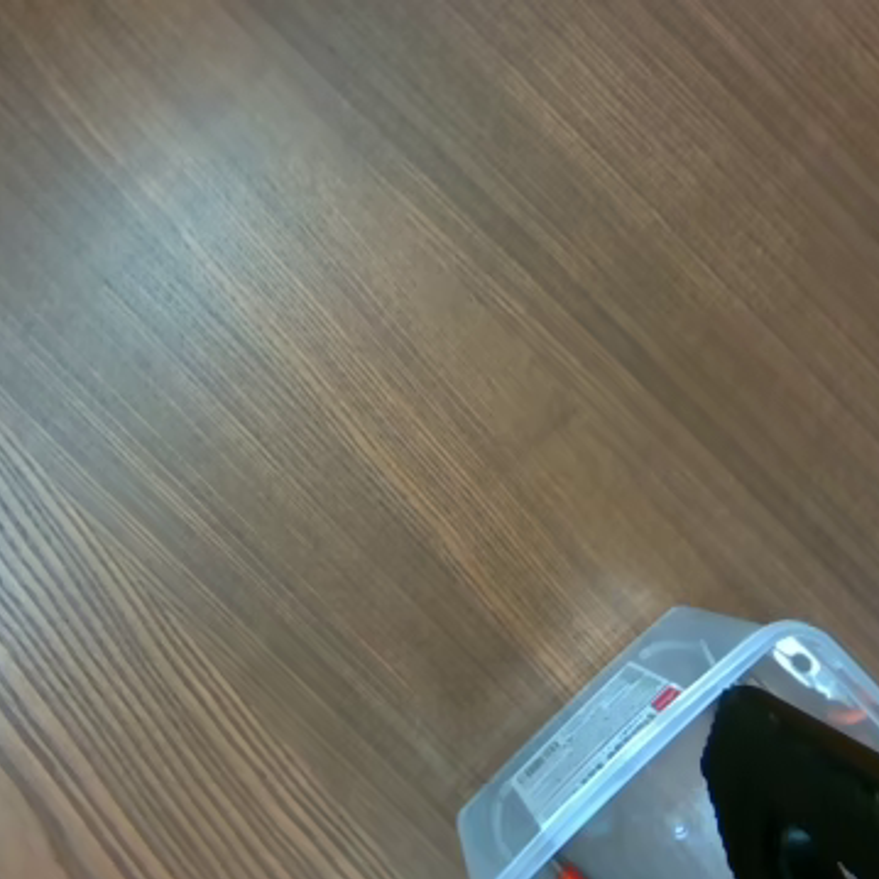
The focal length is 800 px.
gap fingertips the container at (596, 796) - 25 cm
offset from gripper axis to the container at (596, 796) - right by 10 cm; down by 18 cm
